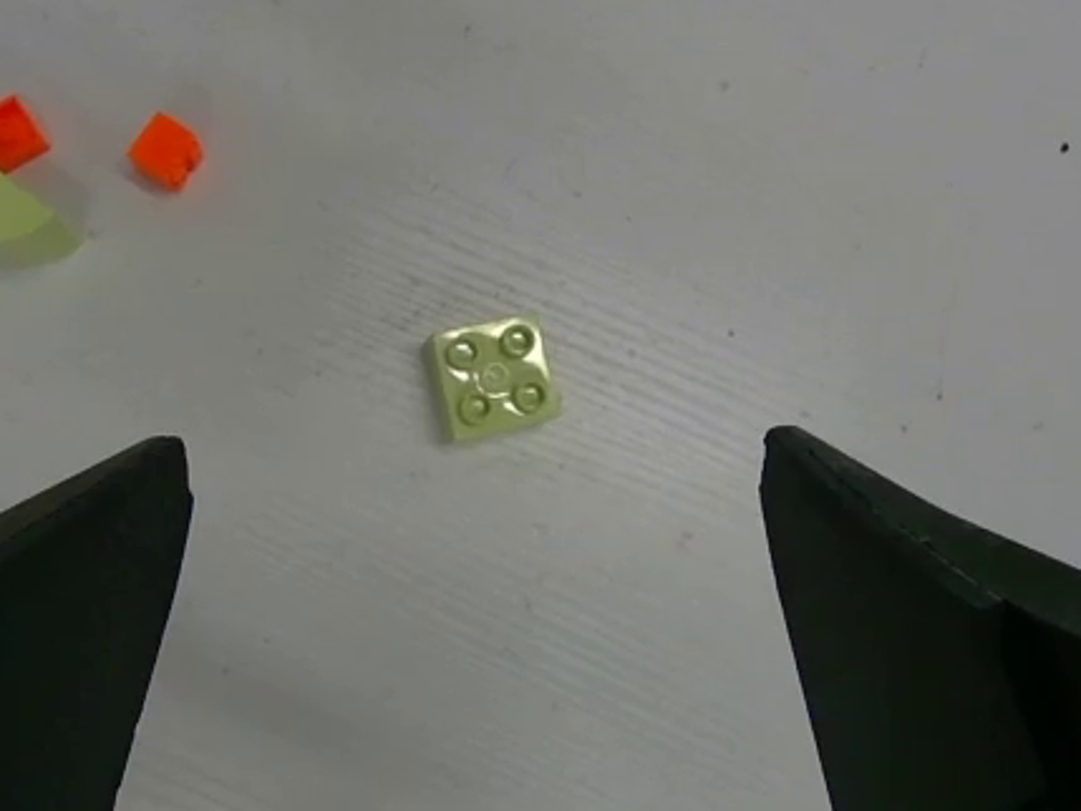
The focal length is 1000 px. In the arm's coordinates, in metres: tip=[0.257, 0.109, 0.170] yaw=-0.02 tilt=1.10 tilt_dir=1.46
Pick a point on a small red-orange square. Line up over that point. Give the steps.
Small red-orange square: pixel (165, 152)
Where the gripper would land: (407, 501)
Offset right in the picture ≈ -0.071 m
Offset up in the picture ≈ 0.096 m
Picture right, in the arm's axes = (cos(yaw), sin(yaw)) = (cos(-0.02), sin(-0.02)) = (1.000, -0.020)
Picture up, in the arm's axes = (-sin(yaw), cos(yaw)) = (0.020, 1.000)
Move = offset right · picture right + offset up · picture up = -0.071 · (1.000, -0.020) + 0.096 · (0.020, 1.000) = (-0.069, 0.097) m
Target = tip + move = (0.257, 0.109) + (-0.069, 0.097) = (0.188, 0.206) m
Length of the move = √((-0.069)² + 0.097²) = 0.119 m
Already lined up (within 0.02 m)? 0.119 ≥ 0.02, so no
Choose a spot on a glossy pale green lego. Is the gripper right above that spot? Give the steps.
Glossy pale green lego: pixel (490, 368)
Where the gripper would land: (407, 501)
Offset right in the picture ≈ 0.021 m
Offset up in the picture ≈ 0.035 m
Picture right, in the arm's axes = (cos(yaw), sin(yaw)) = (cos(-0.02), sin(-0.02)) = (1.000, -0.020)
Picture up, in the arm's axes = (-sin(yaw), cos(yaw)) = (0.020, 1.000)
Move = offset right · picture right + offset up · picture up = 0.021 · (1.000, -0.020) + 0.035 · (0.020, 1.000) = (0.022, 0.035) m
Target = tip + move = (0.257, 0.109) + (0.022, 0.035) = (0.279, 0.144) m
Length of the move = √(0.022² + 0.035²) = 0.041 m
Lined up (within 0.02 m)? 0.041 ≥ 0.02, so no
